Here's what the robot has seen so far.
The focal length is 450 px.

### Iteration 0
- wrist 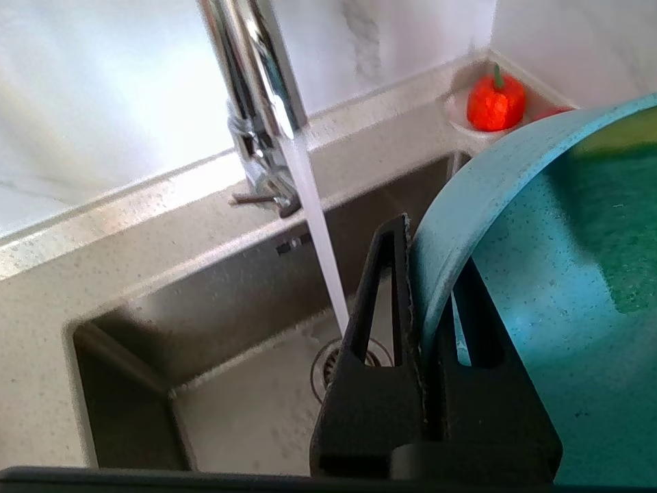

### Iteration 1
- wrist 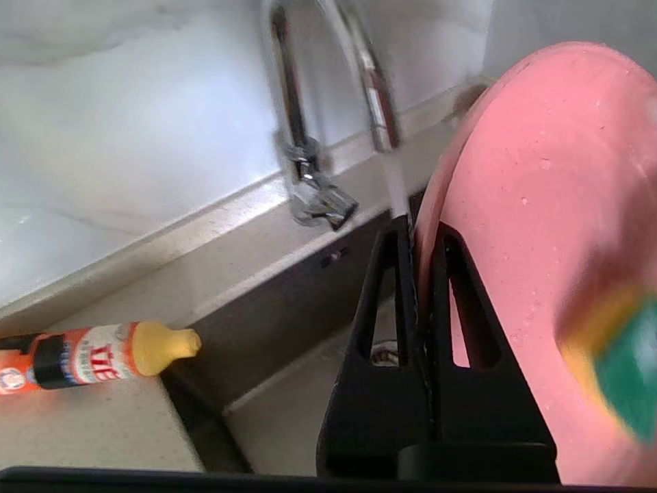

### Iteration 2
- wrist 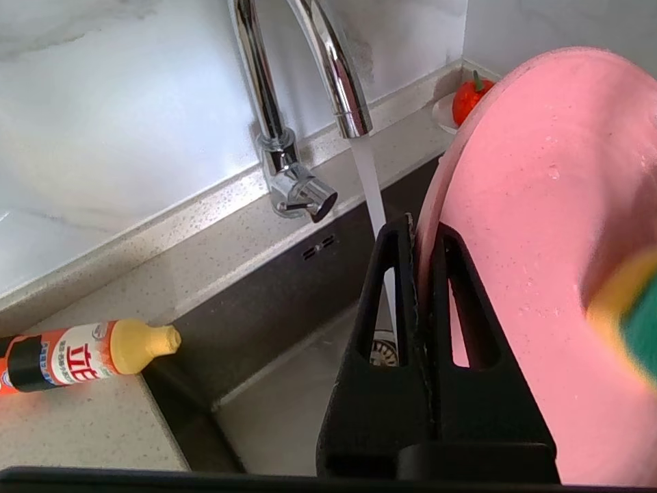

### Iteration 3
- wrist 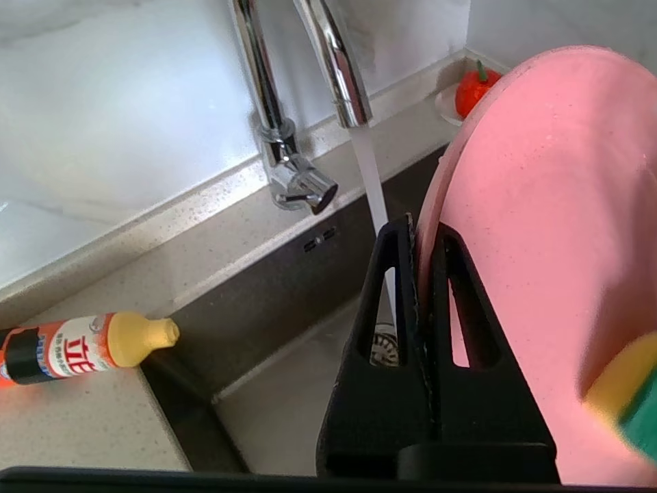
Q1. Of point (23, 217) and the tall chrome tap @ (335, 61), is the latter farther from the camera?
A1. No.

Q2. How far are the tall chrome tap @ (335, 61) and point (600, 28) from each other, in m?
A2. About 0.346 m.

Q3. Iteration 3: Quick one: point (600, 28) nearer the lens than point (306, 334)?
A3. Yes.

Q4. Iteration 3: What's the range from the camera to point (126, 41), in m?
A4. About 0.385 m.

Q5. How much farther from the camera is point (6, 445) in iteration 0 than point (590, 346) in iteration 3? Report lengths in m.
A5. 0.195 m.

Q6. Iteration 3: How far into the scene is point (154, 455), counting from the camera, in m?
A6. About 0.390 m.

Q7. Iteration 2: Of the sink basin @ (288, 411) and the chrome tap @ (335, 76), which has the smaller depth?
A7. The chrome tap.

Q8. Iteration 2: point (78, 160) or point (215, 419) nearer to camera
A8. Point (78, 160).

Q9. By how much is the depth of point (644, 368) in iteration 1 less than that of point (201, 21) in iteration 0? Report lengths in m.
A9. 0.217 m.

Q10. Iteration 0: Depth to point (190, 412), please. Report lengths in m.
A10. About 0.592 m.

